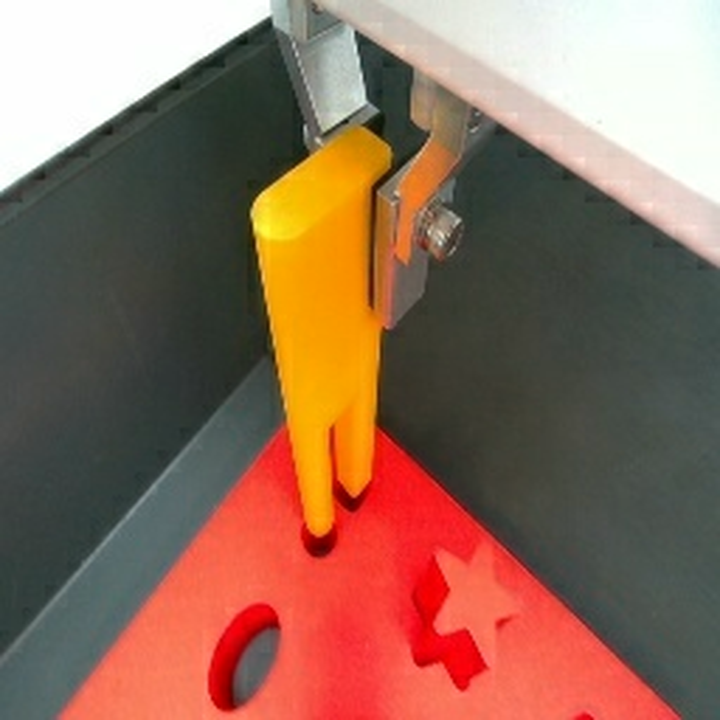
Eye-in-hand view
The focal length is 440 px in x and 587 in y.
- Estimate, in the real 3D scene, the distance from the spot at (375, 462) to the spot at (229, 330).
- That's roughly 124 millimeters.
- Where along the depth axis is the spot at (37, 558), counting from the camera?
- It's about 240 millimeters away.
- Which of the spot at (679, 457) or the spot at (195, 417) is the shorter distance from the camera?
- It looks like the spot at (679, 457) is nearer.
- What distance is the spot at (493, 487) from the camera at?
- I'd estimate 251 millimeters.
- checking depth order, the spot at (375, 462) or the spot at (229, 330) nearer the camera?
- The spot at (375, 462), I think.
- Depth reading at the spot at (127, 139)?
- 211 millimeters from the camera.
